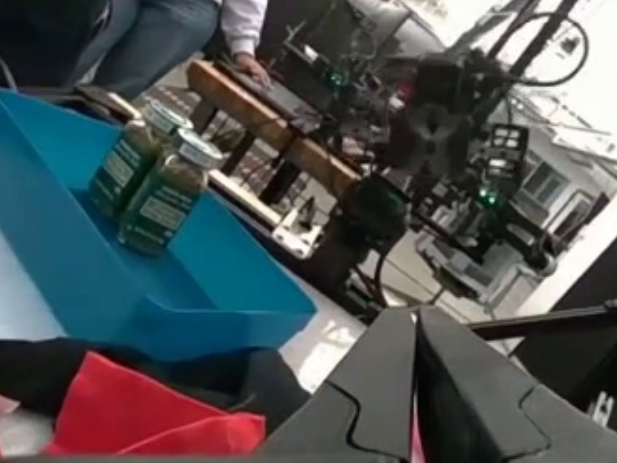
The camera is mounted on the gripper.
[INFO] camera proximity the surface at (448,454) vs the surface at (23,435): surface at (448,454)
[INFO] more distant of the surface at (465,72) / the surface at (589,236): surface at (589,236)
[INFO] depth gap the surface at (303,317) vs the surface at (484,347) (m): 0.39
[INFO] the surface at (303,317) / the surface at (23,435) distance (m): 0.22
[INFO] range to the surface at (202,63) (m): 1.92
